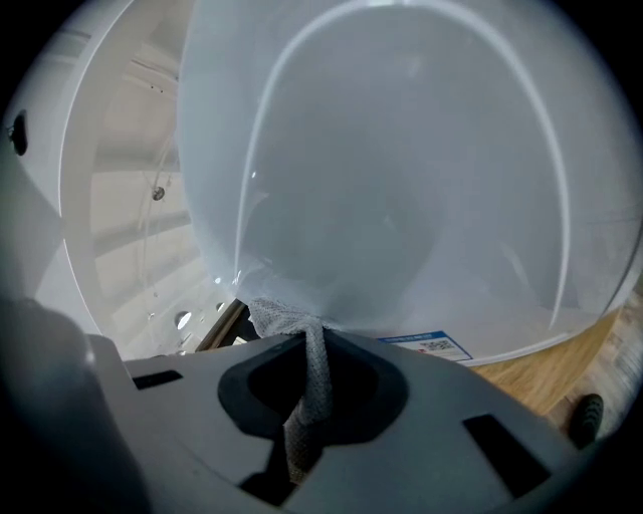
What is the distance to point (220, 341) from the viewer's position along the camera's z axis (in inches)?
13.92

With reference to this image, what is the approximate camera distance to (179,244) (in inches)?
130.27
